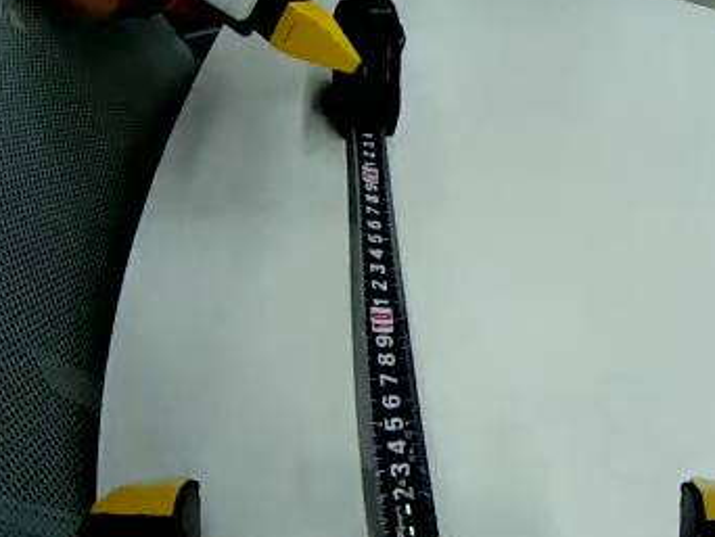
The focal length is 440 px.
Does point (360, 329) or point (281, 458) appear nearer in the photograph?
point (281, 458)

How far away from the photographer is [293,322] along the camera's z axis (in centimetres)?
22.3

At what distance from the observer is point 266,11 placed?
203mm

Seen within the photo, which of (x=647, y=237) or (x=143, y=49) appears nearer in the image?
(x=647, y=237)

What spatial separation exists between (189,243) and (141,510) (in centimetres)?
19.2

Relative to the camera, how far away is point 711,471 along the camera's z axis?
15.3 cm

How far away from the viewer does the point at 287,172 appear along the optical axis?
0.29m

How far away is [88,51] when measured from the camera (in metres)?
0.27

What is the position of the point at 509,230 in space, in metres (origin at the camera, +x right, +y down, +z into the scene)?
(0.088, -0.022, 0.247)

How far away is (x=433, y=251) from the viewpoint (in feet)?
0.80

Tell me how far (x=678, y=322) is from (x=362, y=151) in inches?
8.73

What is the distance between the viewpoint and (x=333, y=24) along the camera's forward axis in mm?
206

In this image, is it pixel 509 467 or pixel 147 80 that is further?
pixel 147 80

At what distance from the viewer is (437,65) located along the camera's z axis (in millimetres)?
357

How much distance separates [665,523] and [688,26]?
0.69 m

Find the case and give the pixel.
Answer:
(368, 47)

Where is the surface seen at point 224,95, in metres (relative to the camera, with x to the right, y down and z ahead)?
(-0.118, -0.148, 0.352)

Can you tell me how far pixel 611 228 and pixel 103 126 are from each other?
14.19 inches
